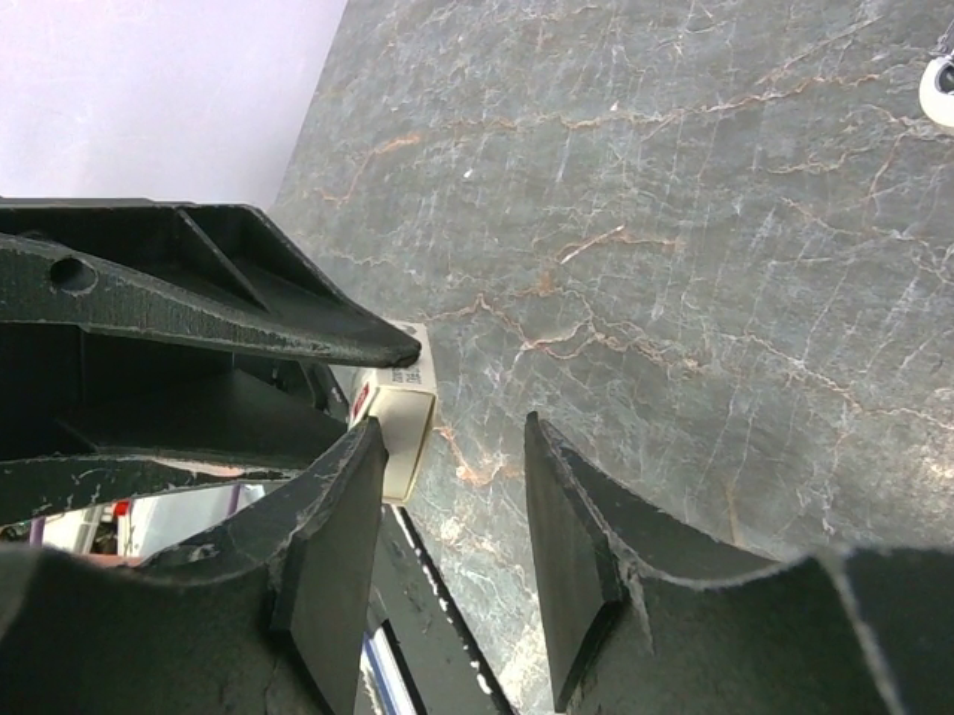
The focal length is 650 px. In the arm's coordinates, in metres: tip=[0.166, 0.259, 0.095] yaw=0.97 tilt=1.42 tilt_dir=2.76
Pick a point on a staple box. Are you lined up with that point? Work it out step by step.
Staple box: at (394, 393)
Where the gripper would land, going straight down: (684, 483)
Gap right in the image ≈ -0.006 m
Gap up in the image ≈ 0.008 m
Image right, in the arm's axes = (cos(yaw), sin(yaw)) = (cos(0.97), sin(0.97)) = (0.565, 0.825)
Image up, in the arm's axes = (-sin(yaw), cos(yaw)) = (-0.825, 0.565)
Move = gap right · image right + gap up · image up = -0.006 · (0.565, 0.825) + 0.008 · (-0.825, 0.565) = (-0.010, 0.000) m
New position = tip + move = (0.166, 0.259) + (-0.010, 0.000) = (0.156, 0.259) m
Length of the move = √((-0.010)² + 0.000²) = 0.010 m
Lined up (within 0.02 m)? 0.010 < 0.02, so yes
